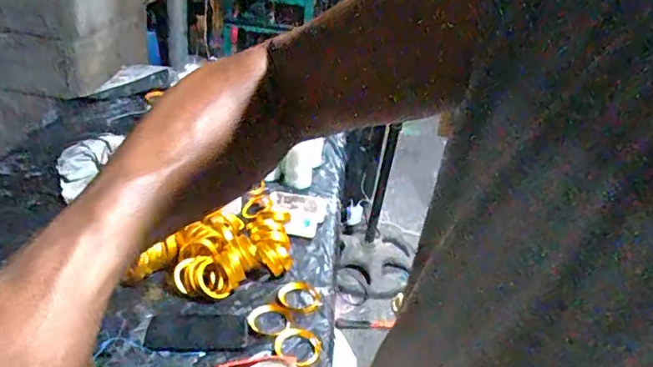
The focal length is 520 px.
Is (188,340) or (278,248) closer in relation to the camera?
(188,340)

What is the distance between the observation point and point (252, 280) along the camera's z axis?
946mm

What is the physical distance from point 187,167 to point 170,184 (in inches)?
0.64

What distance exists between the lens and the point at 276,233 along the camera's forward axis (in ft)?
3.324

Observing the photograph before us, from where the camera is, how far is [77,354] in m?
0.243

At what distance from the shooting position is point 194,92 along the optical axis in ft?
1.169

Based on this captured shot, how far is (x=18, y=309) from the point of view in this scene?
0.775ft

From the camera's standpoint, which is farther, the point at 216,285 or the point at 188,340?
the point at 216,285

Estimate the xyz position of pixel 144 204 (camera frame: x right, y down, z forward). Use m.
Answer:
(-0.102, 0.012, 0.292)

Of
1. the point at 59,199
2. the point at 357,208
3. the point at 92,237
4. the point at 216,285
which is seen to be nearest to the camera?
the point at 92,237

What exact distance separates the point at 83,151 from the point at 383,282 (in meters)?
1.195

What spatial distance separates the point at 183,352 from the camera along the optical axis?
797 millimetres

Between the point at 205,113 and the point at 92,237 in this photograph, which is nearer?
the point at 92,237

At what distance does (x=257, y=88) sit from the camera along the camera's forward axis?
0.362 m

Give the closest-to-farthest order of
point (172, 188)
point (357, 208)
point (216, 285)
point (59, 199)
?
point (172, 188) < point (216, 285) < point (59, 199) < point (357, 208)

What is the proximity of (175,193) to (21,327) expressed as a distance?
113mm

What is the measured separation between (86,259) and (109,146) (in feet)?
3.459

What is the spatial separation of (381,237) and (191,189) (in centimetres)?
188.0

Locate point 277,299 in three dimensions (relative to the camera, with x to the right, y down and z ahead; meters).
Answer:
(-0.086, 0.206, 0.923)

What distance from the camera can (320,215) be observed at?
3.789 feet

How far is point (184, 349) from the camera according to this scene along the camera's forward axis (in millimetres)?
803

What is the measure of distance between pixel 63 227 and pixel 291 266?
0.724 meters

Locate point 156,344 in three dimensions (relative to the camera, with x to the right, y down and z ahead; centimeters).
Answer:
(-25.9, 24.5, 79.5)
